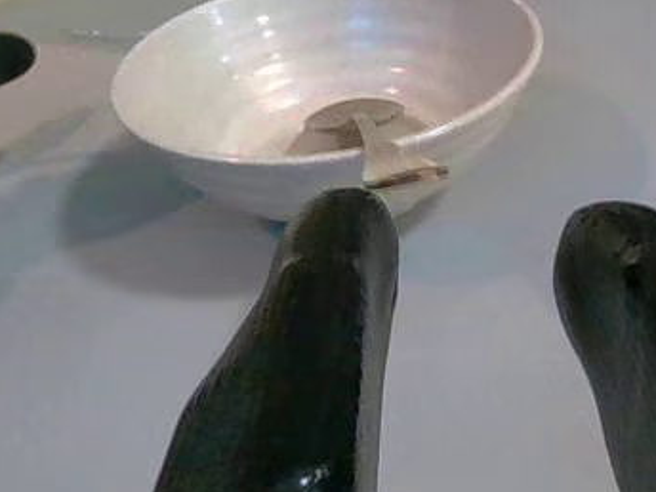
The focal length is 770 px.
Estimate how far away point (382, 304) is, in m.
0.084
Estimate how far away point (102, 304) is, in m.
0.272
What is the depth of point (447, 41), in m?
0.326
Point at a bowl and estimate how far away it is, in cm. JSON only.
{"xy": [330, 88], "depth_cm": 34.6}
